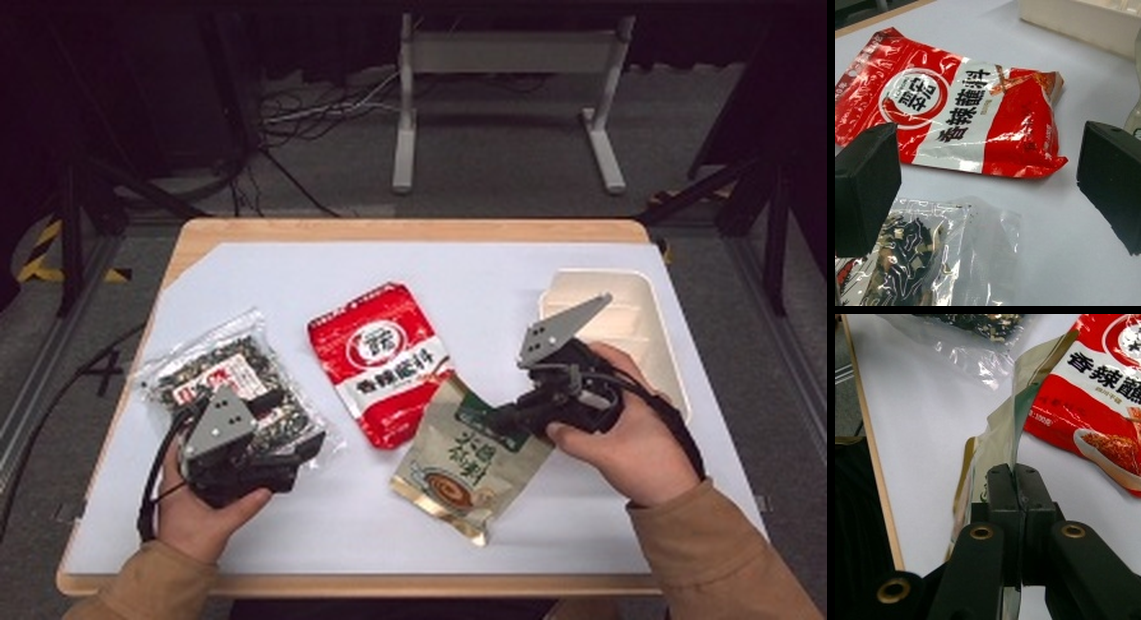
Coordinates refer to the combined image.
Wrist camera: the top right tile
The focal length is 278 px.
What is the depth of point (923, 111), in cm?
26.3
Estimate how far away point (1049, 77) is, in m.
0.270
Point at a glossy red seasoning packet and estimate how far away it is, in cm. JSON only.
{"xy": [945, 109], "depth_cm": 27.0}
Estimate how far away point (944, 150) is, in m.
0.229
